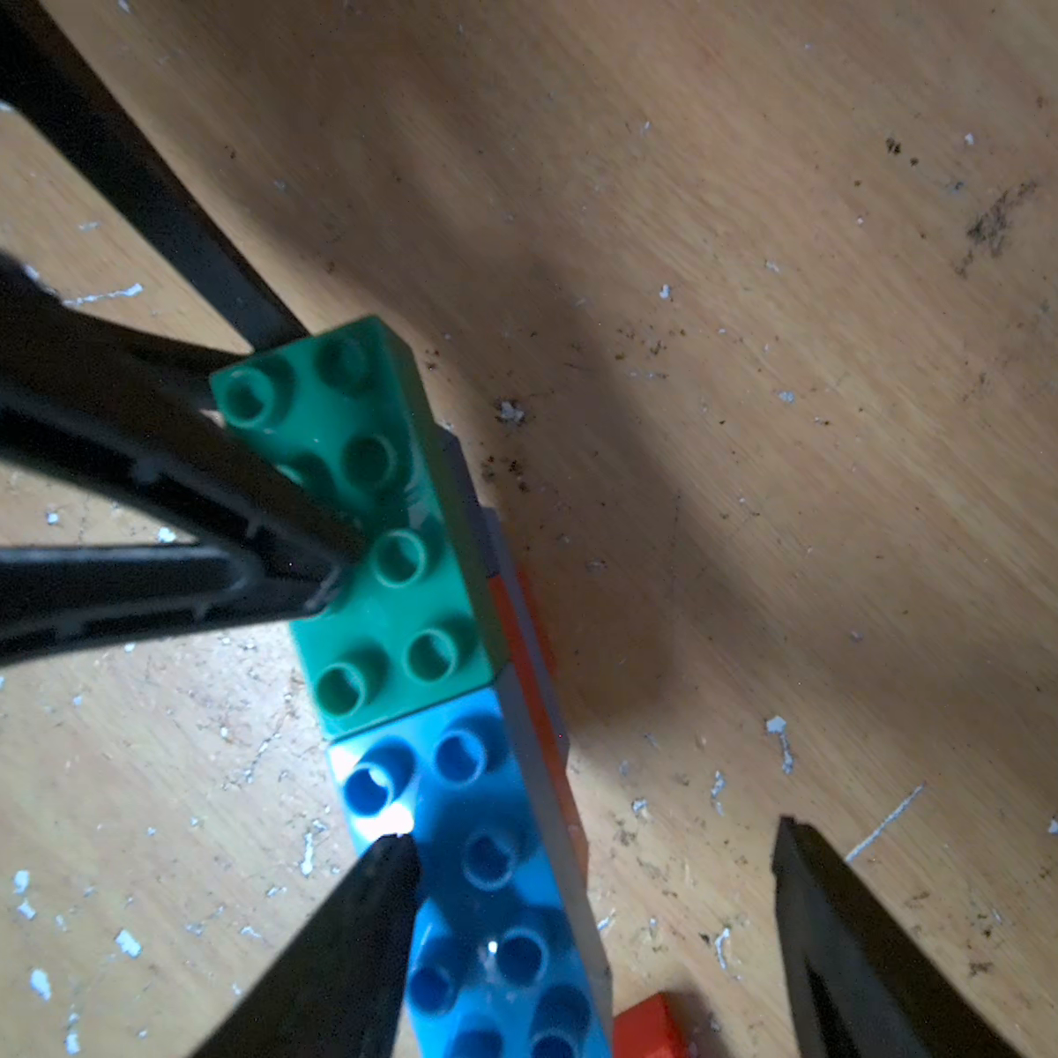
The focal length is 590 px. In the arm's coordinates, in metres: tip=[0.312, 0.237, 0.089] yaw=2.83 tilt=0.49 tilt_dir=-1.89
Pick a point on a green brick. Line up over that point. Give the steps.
Green brick: at (321, 402)
Going straight down, the gripper lands at: (582, 717)
Gap right in the picture ~ -0.045 m
Gap up in the picture ~ 0.071 m
Picture right, in the arm's axes = (cos(yaw), sin(yaw)) = (cos(2.83), sin(2.83)) = (-0.952, 0.307)
Picture up, in the arm's axes = (-sin(yaw), cos(yaw)) = (-0.307, -0.952)
Move = gap right * picture right + gap up * picture up = -0.045 * (-0.952, 0.307) + 0.071 * (-0.307, -0.952) = (0.021, -0.081) m
Goal = tip + move = (0.312, 0.237) + (0.021, -0.081) = (0.333, 0.156) m
Length of the move = sqrt(0.021**2 + (-0.081)**2) = 0.084 m
Lined up to begin with (within 0.02 m)? 0.084 >= 0.02, so no
